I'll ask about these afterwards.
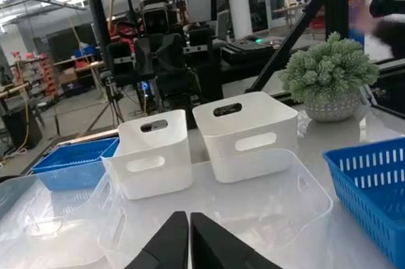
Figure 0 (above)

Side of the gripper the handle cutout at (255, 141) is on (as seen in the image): right
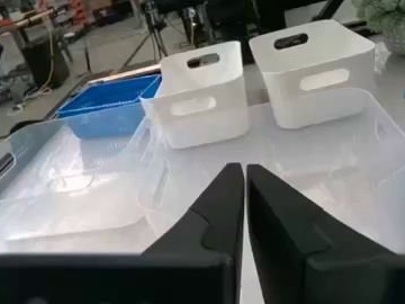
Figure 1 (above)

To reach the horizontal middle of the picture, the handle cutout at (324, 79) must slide left.
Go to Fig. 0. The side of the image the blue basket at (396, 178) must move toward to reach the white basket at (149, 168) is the left.
